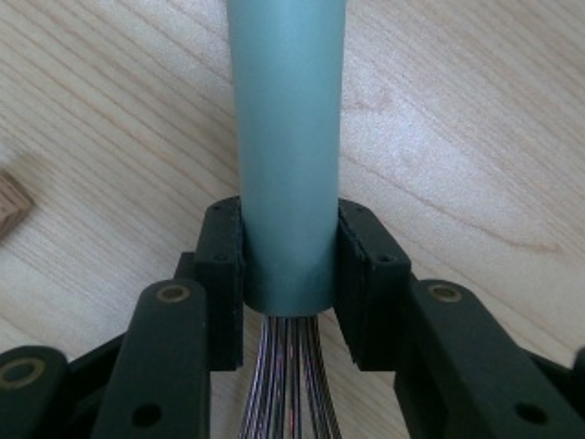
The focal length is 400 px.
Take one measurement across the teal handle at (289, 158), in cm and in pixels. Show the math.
True size ≈ 1.9 cm
Edge pixels: (240, 158), (337, 158)
Size in the image = 337 − 240 = 97 px
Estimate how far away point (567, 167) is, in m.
0.105
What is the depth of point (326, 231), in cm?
8.1
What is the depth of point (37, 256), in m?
0.110
